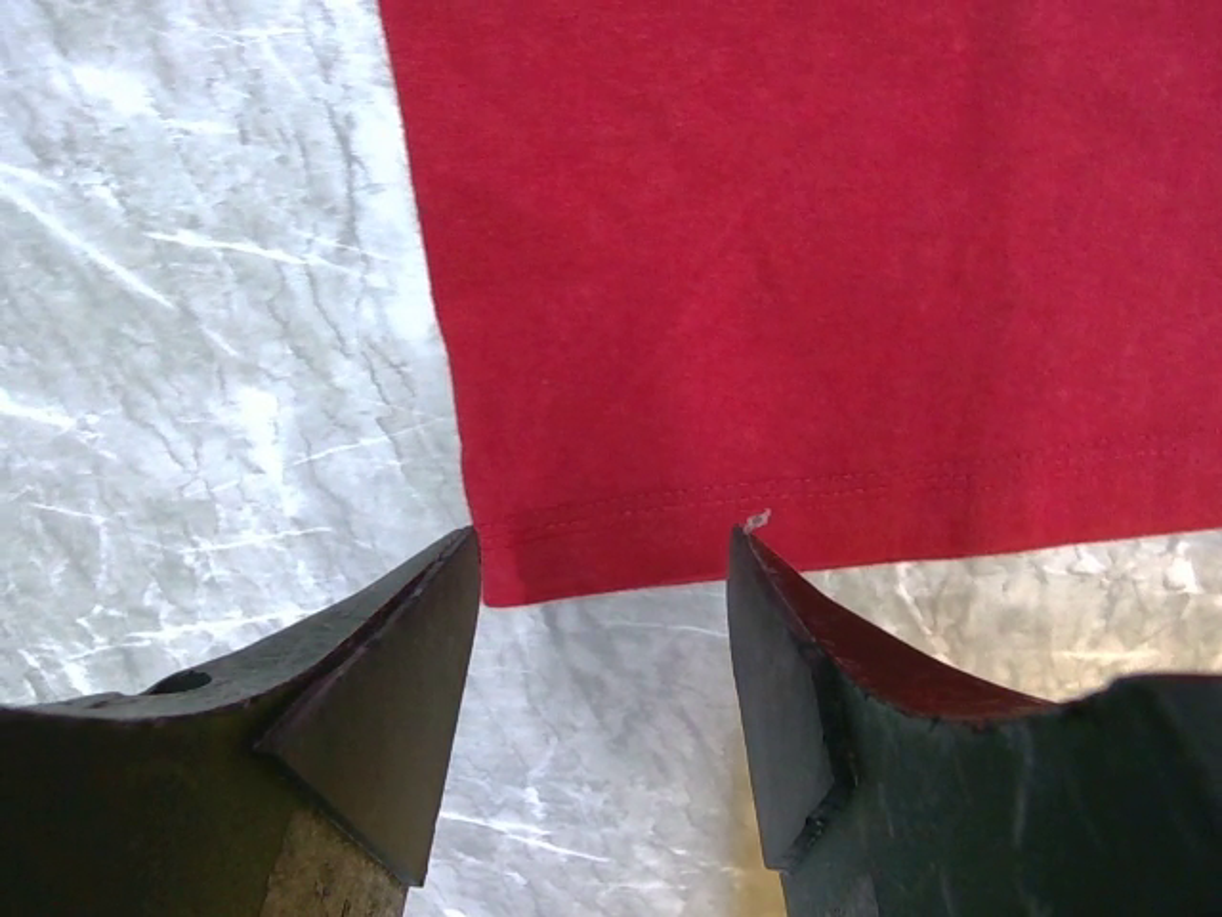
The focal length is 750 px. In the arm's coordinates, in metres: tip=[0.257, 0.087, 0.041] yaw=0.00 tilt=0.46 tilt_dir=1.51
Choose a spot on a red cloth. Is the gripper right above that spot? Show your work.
Red cloth: pixel (860, 268)
Going straight down, the gripper lands at: (601, 477)
Gap right in the image: about 0.056 m
Gap up in the image: about 0.049 m
Image right, in the arm's axes = (cos(yaw), sin(yaw)) = (cos(0.00), sin(0.00)) = (1.000, 0.000)
Image up, in the arm's axes = (-sin(yaw), cos(yaw)) = (0.000, 1.000)
Move = gap right * image right + gap up * image up = 0.056 * (1.000, 0.000) + 0.049 * (0.000, 1.000) = (0.056, 0.049) m
Goal = tip + move = (0.257, 0.087) + (0.056, 0.049) = (0.313, 0.136) m
Distance to move = sqrt(0.056^2 + 0.049^2) = 0.074 m
Lined up (within 0.02 m)? 0.074 >= 0.02, so no
